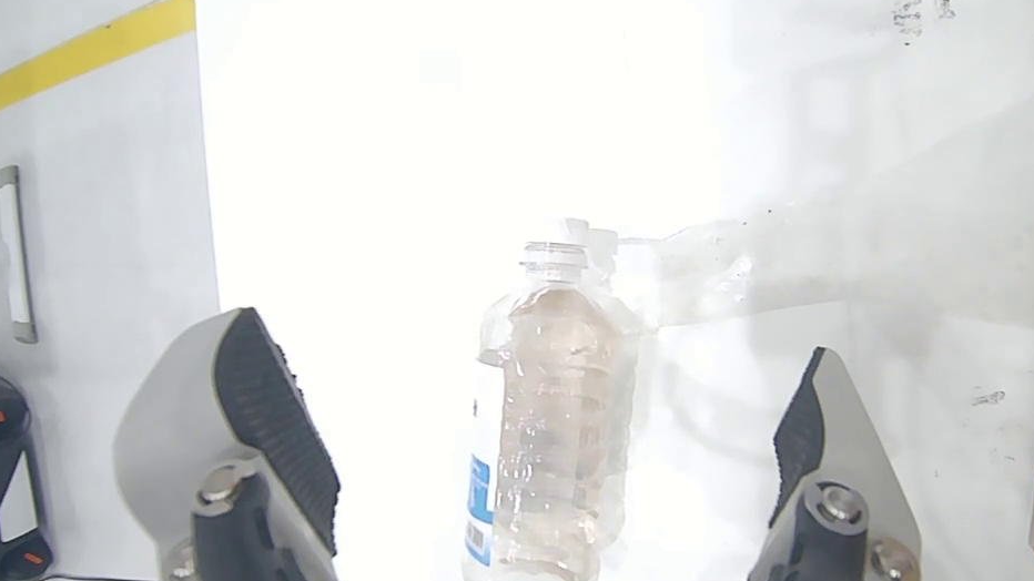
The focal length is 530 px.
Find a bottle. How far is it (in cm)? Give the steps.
Location: (602, 243)
Edge pixels: (611, 231), (622, 527)
Size in the image = √((622 - 611)² + (527 - 231)²) = 296 px
Real size ≈ 15.2 cm
Depth = focal length · real size / size in the image = 530 · 15.2 / 296 = 27.2 cm
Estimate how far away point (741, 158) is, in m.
0.24
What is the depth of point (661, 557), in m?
0.27
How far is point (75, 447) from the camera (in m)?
1.36
